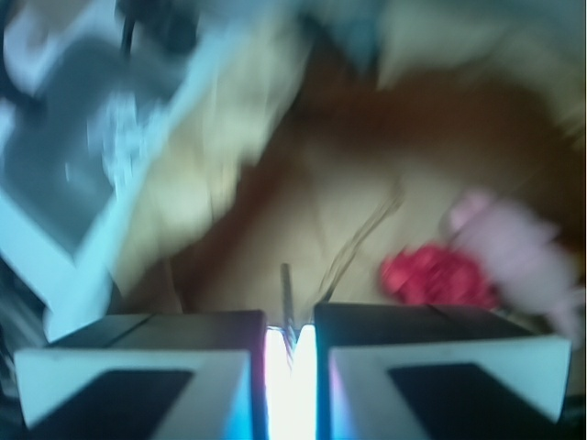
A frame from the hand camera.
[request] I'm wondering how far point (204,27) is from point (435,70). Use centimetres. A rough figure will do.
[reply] approximately 22 centimetres
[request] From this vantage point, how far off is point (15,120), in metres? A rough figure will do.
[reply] approximately 0.29 metres
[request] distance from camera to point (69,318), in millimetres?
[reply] approximately 226 millimetres
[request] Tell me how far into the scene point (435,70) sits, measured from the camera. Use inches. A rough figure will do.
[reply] approximately 4 inches
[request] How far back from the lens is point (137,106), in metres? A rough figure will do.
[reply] approximately 0.27 metres
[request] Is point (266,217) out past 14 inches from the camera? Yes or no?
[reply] no
